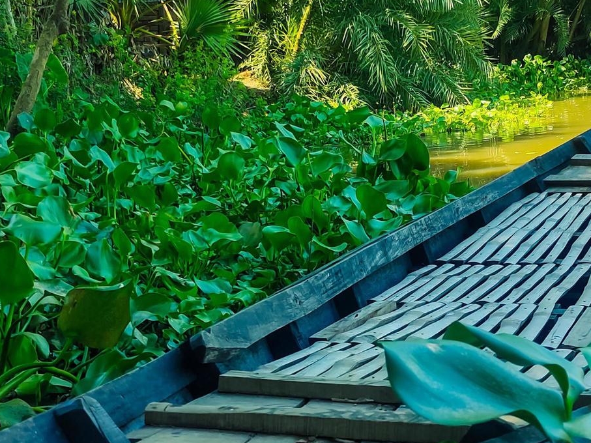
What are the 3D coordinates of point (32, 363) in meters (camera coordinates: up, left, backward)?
(-0.34, 0.62, -2.24)

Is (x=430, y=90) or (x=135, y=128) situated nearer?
(x=135, y=128)

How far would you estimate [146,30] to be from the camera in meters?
9.33

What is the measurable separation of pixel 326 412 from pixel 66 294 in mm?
977

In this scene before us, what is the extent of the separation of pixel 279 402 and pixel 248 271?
2.07m

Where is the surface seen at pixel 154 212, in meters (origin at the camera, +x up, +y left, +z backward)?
(0.04, 0.60, -3.99)

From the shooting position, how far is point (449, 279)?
307cm

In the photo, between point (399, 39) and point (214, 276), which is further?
point (399, 39)

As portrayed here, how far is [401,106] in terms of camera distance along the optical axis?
11.0 metres

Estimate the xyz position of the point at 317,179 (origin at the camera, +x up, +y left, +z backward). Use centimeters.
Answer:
(21, -11, -472)

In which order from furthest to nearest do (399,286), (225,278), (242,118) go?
(242,118)
(225,278)
(399,286)

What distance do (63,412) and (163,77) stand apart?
691 centimetres

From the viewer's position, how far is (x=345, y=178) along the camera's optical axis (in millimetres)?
5126

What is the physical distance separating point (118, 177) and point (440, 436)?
2582 mm

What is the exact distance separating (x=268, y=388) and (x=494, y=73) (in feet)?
35.9

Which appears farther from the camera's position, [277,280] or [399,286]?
[277,280]

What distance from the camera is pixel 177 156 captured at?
4778 mm

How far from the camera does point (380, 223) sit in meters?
4.15

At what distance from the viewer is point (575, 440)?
4.04 feet

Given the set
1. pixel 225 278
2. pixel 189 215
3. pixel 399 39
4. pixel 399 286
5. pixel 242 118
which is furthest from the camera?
pixel 399 39

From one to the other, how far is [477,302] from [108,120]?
286cm

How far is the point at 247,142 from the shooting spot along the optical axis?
5.29 metres

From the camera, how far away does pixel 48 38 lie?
15.8ft
